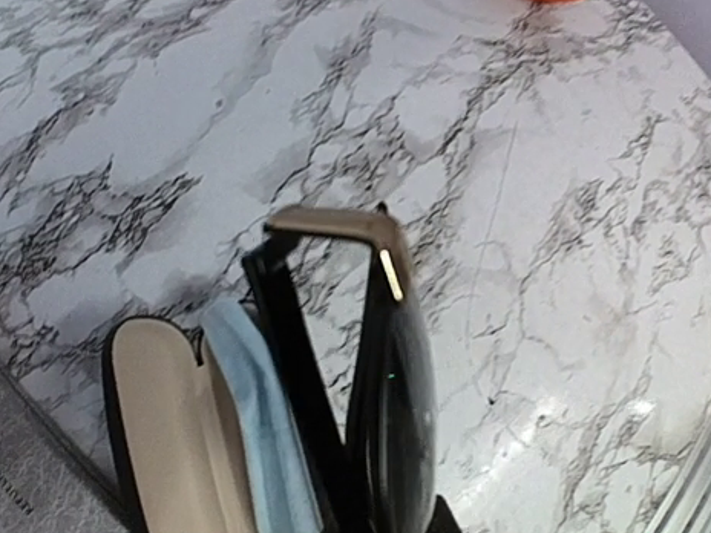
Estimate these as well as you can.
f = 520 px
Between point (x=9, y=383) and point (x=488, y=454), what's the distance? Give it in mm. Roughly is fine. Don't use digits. two hundred seventy-one millimetres
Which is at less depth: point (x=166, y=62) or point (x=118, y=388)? point (x=118, y=388)
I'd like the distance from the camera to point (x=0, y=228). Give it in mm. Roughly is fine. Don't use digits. two hundred fifty-seven millimetres
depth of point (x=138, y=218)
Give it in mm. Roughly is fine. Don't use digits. two hundred eighty-three millimetres
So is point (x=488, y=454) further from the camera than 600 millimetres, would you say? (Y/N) N
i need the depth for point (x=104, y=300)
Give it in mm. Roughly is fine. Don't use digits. two hundred sixty-four millimetres
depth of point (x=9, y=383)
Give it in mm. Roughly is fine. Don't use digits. two hundred nineteen millimetres
